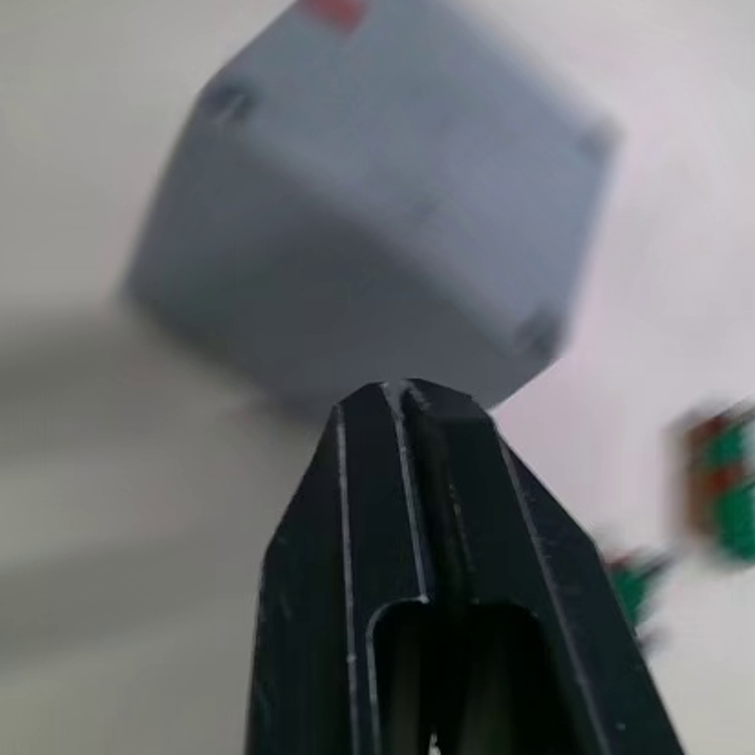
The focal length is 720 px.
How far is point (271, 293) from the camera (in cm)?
12.7
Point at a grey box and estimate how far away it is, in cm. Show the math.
Pixel: (375, 205)
Endpoints: (206, 91), (563, 329)
Span in pixels = √((563 − 206)² + (329 − 91)²) = 429 px
Physical span ≈ 6.9 cm
Distance from the camera = focal length × physical span ÷ span in pixels = 720 × 6.9 ÷ 429 = 11.6 cm
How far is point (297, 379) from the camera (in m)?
0.141
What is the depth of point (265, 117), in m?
0.110
